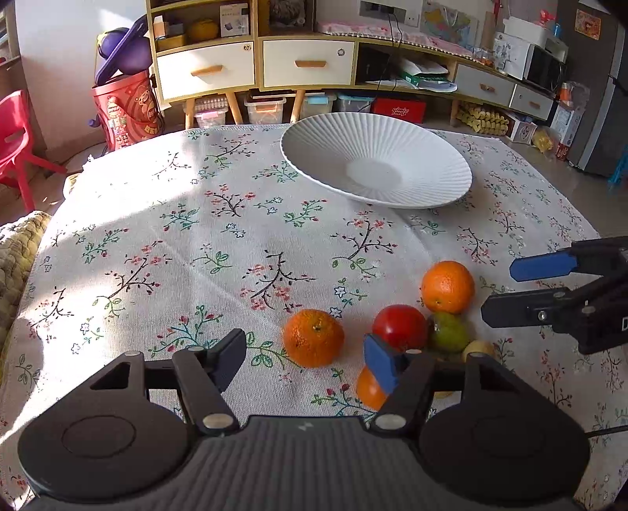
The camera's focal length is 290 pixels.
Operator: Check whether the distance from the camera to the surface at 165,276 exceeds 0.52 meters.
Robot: no
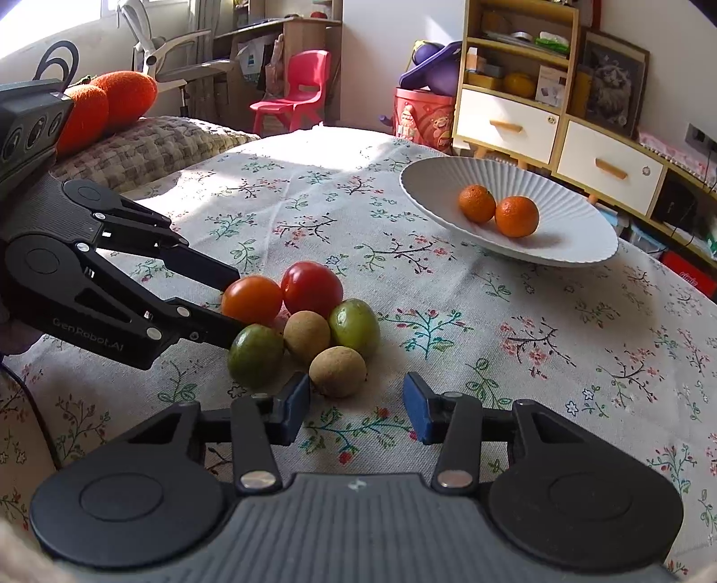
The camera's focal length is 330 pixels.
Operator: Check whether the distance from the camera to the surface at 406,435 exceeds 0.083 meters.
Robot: yes
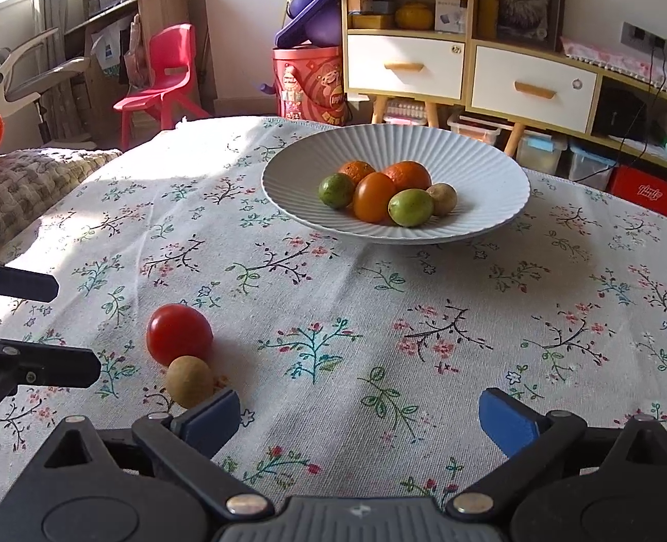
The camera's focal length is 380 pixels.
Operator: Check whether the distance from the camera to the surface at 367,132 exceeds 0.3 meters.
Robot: yes
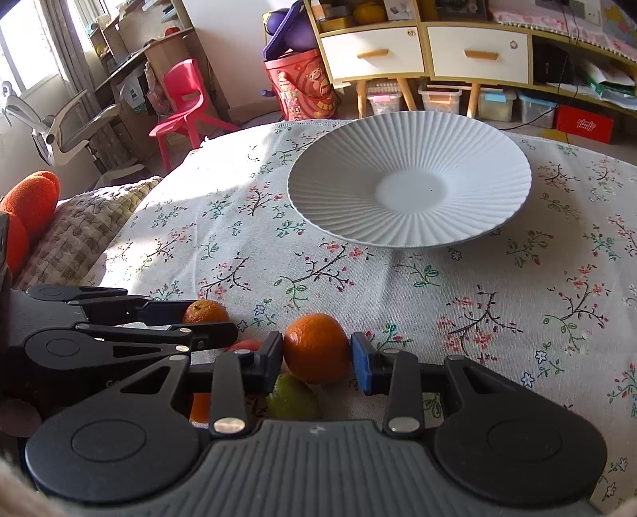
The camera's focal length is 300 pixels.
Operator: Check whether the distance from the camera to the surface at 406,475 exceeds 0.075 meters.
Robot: no
